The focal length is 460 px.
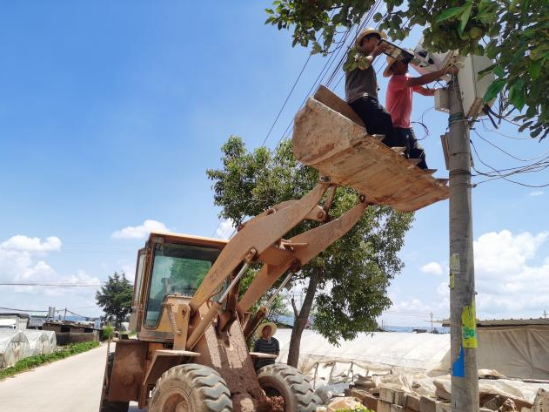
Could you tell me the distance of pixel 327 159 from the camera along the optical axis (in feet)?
13.9

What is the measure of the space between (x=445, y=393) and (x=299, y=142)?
447 cm

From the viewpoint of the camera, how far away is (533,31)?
2.28 metres

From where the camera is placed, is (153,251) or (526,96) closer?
(526,96)

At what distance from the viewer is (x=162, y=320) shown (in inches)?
284

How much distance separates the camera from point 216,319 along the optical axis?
21.3ft

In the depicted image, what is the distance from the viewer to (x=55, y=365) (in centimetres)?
2267

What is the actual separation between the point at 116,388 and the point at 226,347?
2.04 metres

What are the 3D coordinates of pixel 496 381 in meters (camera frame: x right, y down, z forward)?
(3.42, 2.70, 7.12)

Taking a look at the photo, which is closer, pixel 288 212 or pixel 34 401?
pixel 288 212

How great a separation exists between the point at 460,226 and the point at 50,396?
12333 millimetres

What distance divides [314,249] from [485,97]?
4.02 m

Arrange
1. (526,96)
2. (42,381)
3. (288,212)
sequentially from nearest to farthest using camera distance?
1. (526,96)
2. (288,212)
3. (42,381)

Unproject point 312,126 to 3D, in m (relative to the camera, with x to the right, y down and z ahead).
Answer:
(0.36, -0.74, 4.30)

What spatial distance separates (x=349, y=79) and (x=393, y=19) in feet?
3.49

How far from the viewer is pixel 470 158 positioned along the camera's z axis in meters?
4.42

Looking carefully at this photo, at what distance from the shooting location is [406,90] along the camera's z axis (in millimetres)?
4937

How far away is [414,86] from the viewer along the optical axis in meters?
4.95

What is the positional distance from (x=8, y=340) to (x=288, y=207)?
757 inches

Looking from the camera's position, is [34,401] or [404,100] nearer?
[404,100]

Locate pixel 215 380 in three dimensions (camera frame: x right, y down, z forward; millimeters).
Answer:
(-650, 1914, 5084)

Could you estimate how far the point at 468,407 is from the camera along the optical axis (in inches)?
151

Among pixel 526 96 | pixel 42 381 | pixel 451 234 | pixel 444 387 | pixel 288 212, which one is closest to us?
pixel 526 96
